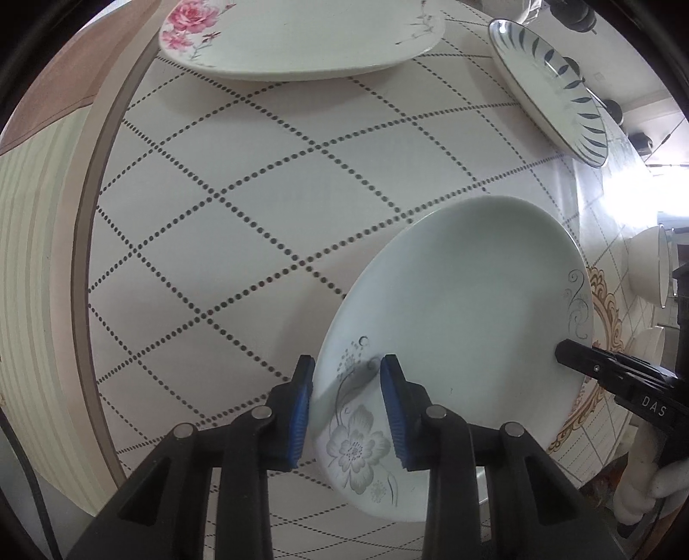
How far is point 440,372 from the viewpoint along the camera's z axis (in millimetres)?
144

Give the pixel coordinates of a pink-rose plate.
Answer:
(301, 34)

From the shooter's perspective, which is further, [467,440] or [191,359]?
[191,359]

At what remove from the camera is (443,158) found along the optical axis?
13.4cm

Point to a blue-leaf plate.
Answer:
(555, 86)

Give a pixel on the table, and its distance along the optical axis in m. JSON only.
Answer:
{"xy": [241, 206], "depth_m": 0.120}

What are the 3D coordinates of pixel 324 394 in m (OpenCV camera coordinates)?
(-0.009, 0.041, 0.102)

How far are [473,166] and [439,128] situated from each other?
32 mm

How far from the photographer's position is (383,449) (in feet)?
0.399

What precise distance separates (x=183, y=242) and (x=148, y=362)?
0.073 m

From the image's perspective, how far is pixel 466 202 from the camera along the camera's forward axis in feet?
0.358

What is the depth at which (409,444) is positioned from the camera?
0.068m

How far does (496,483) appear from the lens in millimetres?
52

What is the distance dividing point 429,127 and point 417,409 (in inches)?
5.95

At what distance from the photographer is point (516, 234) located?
0.403 ft

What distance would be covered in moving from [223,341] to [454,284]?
12.6cm

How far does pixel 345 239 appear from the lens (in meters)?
0.130

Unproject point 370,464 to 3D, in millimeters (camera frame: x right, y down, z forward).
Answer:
(12, 87, 115)

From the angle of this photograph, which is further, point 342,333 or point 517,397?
point 517,397

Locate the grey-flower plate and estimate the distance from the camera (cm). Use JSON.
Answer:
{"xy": [465, 327], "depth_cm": 14.3}

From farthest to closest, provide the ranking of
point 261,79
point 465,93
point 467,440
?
1. point 465,93
2. point 261,79
3. point 467,440
